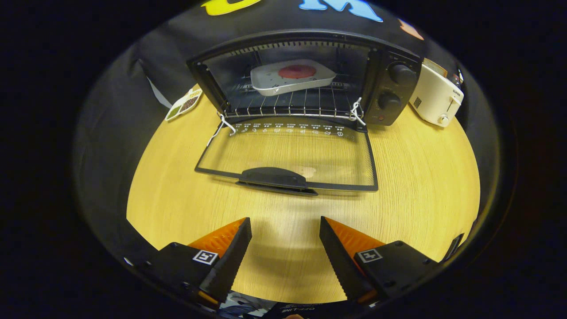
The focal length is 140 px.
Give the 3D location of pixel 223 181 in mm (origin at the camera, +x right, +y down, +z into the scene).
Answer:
(-100, 35, 204)

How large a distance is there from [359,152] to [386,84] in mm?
131

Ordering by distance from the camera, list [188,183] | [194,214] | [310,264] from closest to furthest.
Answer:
[310,264]
[194,214]
[188,183]

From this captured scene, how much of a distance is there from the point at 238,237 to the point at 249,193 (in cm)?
9.2

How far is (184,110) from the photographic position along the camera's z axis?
0.337m

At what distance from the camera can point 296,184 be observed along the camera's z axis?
0.505ft

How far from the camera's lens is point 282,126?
0.251 metres

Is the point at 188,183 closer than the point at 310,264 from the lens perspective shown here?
No

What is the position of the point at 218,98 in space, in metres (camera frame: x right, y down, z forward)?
(-0.124, -0.130, 0.210)

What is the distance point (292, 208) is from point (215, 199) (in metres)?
0.116

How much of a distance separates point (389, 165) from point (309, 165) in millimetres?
131

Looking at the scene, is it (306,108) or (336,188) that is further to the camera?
(306,108)

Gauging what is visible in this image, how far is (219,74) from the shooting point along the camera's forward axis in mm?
181

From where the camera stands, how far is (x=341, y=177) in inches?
7.33

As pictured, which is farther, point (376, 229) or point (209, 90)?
point (209, 90)

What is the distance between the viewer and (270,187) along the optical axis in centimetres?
18.1

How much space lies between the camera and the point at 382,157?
0.642ft

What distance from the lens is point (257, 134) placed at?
0.816ft

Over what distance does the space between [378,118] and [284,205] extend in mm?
219

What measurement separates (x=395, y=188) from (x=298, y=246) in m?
0.165

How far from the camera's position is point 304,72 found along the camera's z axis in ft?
0.760

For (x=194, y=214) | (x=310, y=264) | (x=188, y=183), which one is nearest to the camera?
(x=310, y=264)

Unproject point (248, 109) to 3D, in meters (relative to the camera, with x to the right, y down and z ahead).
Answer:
(-0.071, -0.108, 0.234)
